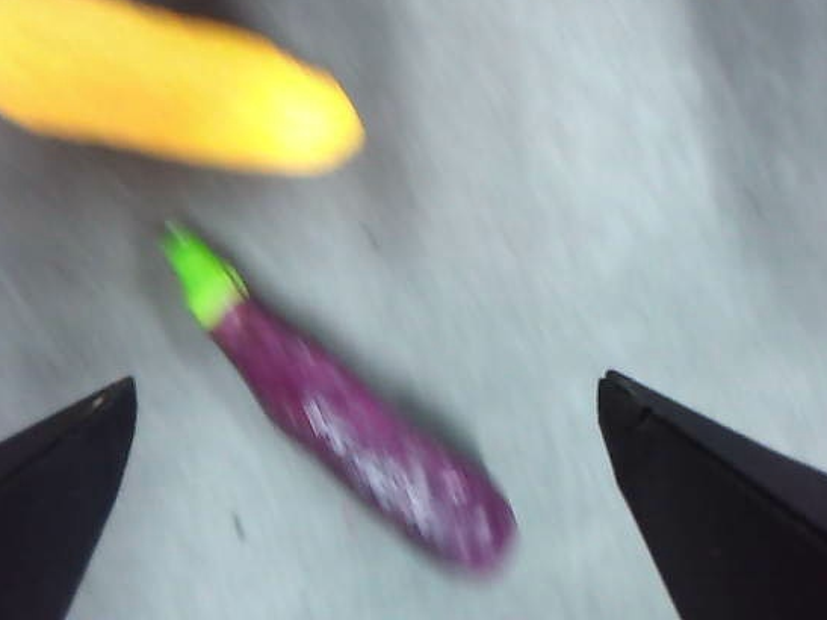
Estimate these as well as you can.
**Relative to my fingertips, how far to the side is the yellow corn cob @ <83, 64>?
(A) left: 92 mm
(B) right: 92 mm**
(A)

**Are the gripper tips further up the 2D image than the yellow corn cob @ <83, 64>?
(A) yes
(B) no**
(B)

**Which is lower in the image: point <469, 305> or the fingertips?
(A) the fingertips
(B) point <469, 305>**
(A)

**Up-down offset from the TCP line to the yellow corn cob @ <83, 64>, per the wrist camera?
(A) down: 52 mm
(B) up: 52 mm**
(B)

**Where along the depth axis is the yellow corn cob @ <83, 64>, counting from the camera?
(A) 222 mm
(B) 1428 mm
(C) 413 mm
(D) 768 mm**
(A)

